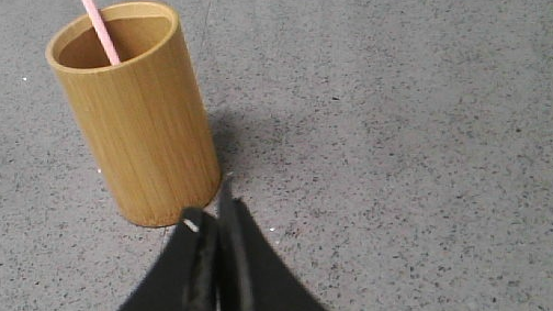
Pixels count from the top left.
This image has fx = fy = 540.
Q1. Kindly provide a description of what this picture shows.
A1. The picture shows a yellow-brown, bamboo-like cup holding a thin pink stick on a speckled grey surface, with the dark, blurred tips of what appears to be a gripper at the lower edge.

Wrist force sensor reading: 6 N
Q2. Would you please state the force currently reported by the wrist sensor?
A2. The wrist sensor reports a force of 6 N.

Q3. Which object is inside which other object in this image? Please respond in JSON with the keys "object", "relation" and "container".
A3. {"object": "thin pink stick", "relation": "in", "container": "yellow-brown cup"}

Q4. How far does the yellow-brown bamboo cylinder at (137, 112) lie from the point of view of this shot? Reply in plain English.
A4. It's roughly 31.0 centimeters from the lens.

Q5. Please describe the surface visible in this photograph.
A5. The surface is grey and speckled, resembling stone or a stone-like countertop.

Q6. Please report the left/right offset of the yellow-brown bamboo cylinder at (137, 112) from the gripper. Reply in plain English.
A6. Something like 4.3 centimeters left.

